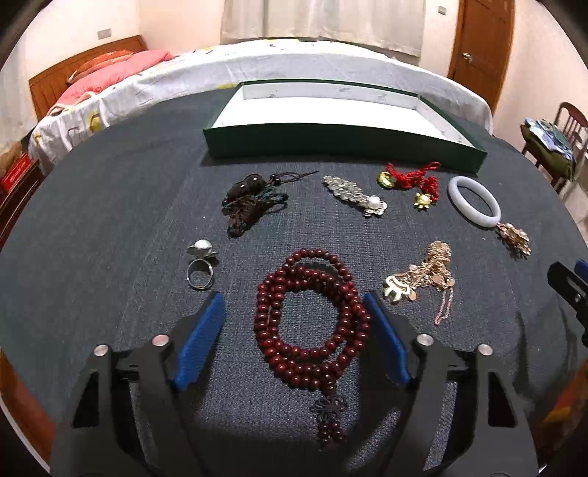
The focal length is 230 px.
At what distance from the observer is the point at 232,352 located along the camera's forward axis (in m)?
0.10

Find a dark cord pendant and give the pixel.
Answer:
(246, 201)

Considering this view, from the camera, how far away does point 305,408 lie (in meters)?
0.09

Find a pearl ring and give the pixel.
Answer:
(200, 264)

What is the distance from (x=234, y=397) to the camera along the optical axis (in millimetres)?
87

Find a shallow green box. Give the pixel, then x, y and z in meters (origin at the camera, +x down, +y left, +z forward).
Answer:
(331, 141), at (-0.090, -0.034, 0.197)

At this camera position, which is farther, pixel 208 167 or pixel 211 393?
pixel 208 167

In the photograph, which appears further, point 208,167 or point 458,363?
point 208,167

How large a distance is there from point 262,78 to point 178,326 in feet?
1.97

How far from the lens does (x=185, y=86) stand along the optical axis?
0.48 metres

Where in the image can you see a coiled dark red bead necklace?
(266,330)

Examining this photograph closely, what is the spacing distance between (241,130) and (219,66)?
479mm

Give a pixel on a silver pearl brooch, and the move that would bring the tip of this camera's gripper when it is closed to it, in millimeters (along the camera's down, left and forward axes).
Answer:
(353,193), offset (-68, -45, 37)

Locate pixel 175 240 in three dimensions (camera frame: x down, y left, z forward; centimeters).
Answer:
(0.3, 8.5, 14.6)

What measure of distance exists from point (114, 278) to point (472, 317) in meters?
0.25

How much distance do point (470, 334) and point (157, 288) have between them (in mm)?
202

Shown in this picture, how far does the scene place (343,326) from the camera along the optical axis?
10.4 cm

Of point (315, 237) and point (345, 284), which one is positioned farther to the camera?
point (315, 237)

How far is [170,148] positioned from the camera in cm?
23.0

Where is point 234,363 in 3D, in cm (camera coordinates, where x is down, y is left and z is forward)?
(6.4, 3.0, 9.9)

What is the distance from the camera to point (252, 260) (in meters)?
0.14

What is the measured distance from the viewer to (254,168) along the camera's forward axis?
0.645ft
